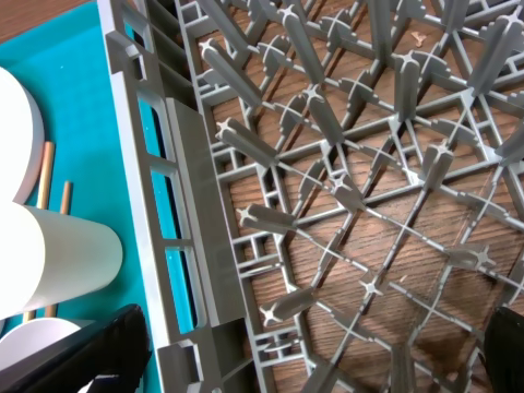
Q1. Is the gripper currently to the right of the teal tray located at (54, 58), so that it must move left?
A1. Yes

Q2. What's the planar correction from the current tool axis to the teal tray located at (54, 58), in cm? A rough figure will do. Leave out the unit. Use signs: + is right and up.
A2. (-27, 5)

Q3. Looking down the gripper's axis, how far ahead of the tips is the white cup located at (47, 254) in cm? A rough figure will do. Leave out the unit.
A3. 11

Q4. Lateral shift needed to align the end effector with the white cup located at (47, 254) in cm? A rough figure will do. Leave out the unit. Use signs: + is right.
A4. -17

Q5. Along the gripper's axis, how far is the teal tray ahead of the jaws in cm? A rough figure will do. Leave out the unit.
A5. 31

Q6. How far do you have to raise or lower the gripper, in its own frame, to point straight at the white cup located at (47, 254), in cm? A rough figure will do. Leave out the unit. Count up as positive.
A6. -6

